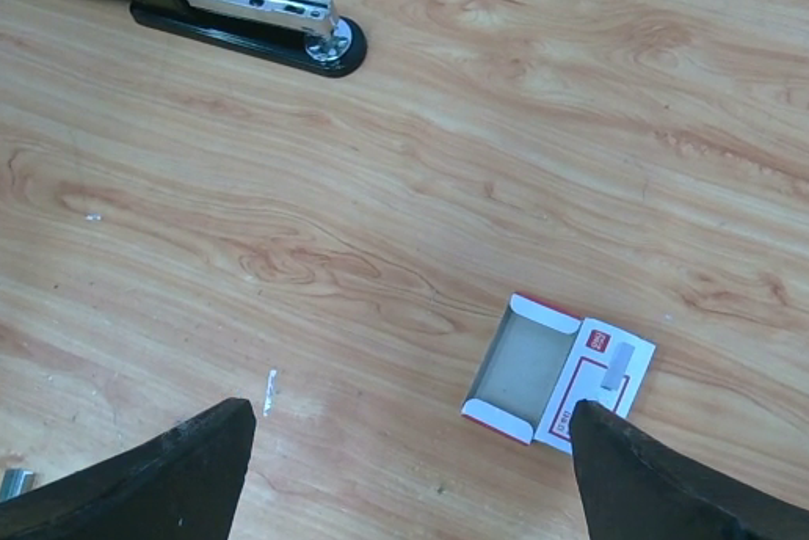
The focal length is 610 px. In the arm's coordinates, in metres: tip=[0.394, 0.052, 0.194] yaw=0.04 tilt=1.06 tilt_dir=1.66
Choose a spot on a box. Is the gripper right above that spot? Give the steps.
Box: pixel (554, 358)
Where the gripper would land: (452, 437)
Offset right in the picture ≈ 0.054 m
Offset up in the picture ≈ 0.040 m
Picture right, in the arm's axes = (cos(yaw), sin(yaw)) = (cos(0.04), sin(0.04)) = (0.999, 0.040)
Picture up, in the arm's axes = (-sin(yaw), cos(yaw)) = (-0.040, 0.999)
Move = offset right * picture right + offset up * picture up = 0.054 * (0.999, 0.040) + 0.040 * (-0.040, 0.999) = (0.052, 0.042) m
New position = tip + move = (0.394, 0.052) + (0.052, 0.042) = (0.446, 0.094) m
Length of the move = sqrt(0.052^2 + 0.042^2) = 0.067 m
Lined up (within 0.02 m)? 0.067 >= 0.02, so no
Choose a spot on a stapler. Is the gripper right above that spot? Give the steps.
Stapler: pixel (286, 25)
Where the gripper would land: (452, 437)
Offset right in the picture ≈ -0.093 m
Offset up in the picture ≈ 0.233 m
Picture right, in the arm's axes = (cos(yaw), sin(yaw)) = (cos(0.04), sin(0.04)) = (0.999, 0.040)
Picture up, in the arm's axes = (-sin(yaw), cos(yaw)) = (-0.040, 0.999)
Move = offset right * picture right + offset up * picture up = -0.093 * (0.999, 0.040) + 0.233 * (-0.040, 0.999) = (-0.102, 0.229) m
New position = tip + move = (0.394, 0.052) + (-0.102, 0.229) = (0.292, 0.281) m
Length of the move = sqrt((-0.102)^2 + 0.229^2) = 0.251 m
Lined up (within 0.02 m)? 0.251 >= 0.02, so no
